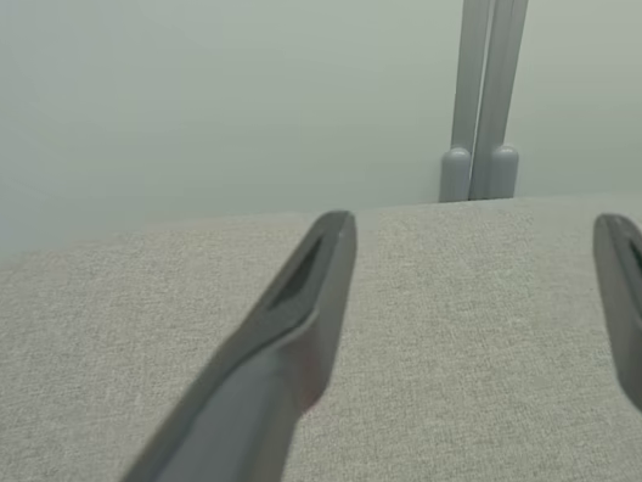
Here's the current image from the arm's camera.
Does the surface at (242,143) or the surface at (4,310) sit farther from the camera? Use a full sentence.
Comparing the surface at (4,310) and the surface at (242,143), the more distant object is the surface at (242,143).
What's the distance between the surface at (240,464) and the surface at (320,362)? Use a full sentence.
distance from the surface at (240,464) to the surface at (320,362) is roughly 2.1 cm
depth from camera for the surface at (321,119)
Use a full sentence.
The surface at (321,119) lies at roughly 74.1 cm from the camera.
